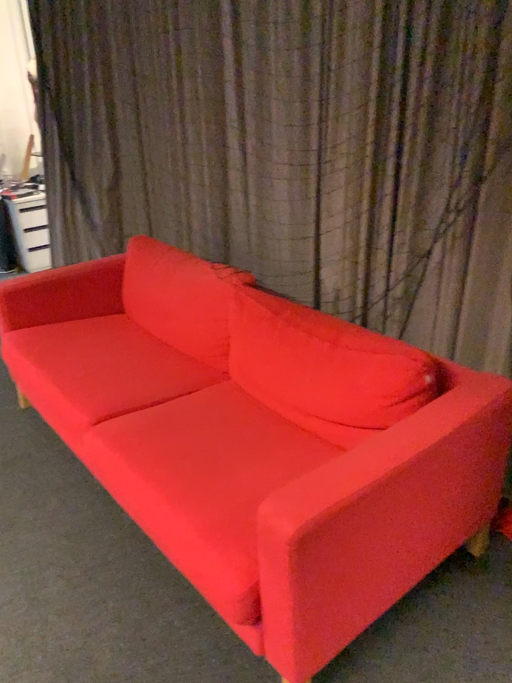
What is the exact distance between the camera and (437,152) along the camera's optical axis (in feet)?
5.79

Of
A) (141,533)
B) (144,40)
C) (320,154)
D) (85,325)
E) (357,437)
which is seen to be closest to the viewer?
(357,437)

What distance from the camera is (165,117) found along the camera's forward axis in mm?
2955

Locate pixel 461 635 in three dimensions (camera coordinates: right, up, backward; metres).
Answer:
(0.58, -0.85, -1.60)

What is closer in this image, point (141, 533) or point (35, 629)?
point (35, 629)

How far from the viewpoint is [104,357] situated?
2363 mm

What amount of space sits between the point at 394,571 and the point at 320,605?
1.04 feet

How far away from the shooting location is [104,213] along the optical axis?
3598 mm

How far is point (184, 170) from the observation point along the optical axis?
2.97 meters

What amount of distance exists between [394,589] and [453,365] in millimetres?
721

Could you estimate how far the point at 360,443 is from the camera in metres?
1.45

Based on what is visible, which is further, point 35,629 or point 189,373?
point 189,373

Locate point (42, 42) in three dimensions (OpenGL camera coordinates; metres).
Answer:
(-1.32, 1.81, -3.53)

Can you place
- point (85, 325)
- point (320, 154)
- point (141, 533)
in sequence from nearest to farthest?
point (141, 533), point (320, 154), point (85, 325)

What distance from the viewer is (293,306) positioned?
6.80 feet

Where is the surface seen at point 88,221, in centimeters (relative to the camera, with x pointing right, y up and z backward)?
(-109, 73, -369)

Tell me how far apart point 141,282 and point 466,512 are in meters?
1.72

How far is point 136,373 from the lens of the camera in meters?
2.24

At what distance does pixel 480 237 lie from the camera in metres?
1.73

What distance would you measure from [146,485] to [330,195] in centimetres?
124

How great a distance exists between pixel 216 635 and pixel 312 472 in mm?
675

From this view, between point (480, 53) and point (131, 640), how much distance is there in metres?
1.93
